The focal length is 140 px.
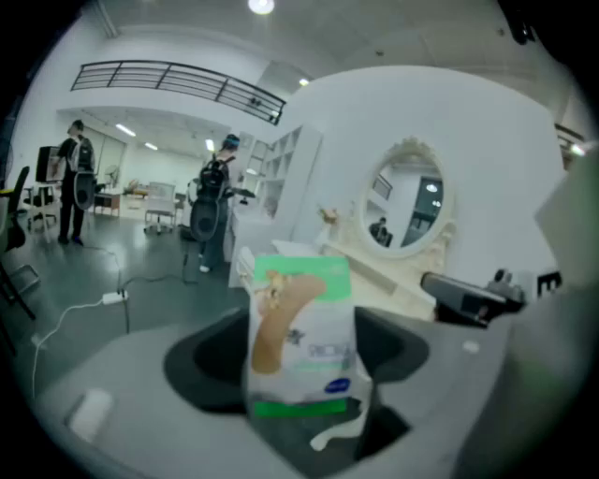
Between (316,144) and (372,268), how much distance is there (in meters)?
1.375

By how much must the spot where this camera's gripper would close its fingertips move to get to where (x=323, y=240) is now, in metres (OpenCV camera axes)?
(0.139, -0.047, 0.793)

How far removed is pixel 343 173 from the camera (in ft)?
3.378

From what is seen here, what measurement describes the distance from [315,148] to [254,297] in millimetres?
1636

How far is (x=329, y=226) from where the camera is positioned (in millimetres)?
1007

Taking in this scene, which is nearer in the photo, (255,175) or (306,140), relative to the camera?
(306,140)

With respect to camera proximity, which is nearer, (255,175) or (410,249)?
(410,249)

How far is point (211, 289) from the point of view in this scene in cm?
126.5

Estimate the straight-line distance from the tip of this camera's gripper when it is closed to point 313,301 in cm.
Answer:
3.0

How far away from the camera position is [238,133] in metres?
2.476

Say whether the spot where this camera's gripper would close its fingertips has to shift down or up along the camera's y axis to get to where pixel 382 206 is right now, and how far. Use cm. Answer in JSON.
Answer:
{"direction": "up", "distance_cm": 25.3}

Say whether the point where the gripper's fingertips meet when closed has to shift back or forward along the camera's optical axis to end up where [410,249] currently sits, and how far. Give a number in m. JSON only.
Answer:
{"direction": "forward", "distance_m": 0.473}

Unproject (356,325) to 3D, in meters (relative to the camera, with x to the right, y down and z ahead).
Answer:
(0.035, 0.053, 0.077)

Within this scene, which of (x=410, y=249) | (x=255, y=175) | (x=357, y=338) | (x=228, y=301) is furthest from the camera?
(x=255, y=175)

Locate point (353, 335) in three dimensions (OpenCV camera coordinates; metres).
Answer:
(0.033, 0.059, 0.075)

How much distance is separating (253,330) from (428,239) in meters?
0.757

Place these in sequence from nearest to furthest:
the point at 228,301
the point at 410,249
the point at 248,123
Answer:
the point at 410,249
the point at 228,301
the point at 248,123

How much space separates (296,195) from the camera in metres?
1.426

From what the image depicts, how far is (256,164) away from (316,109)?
1192mm

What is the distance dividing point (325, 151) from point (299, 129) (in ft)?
1.341

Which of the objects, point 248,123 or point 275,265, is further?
point 248,123

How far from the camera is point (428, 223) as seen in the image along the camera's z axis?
542 millimetres

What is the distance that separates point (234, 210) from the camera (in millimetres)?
1597

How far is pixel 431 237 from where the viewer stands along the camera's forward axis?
504 mm

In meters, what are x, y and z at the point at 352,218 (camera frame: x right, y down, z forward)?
(0.339, -0.141, 0.887)

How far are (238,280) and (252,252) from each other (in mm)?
360

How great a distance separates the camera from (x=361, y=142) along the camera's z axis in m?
0.904
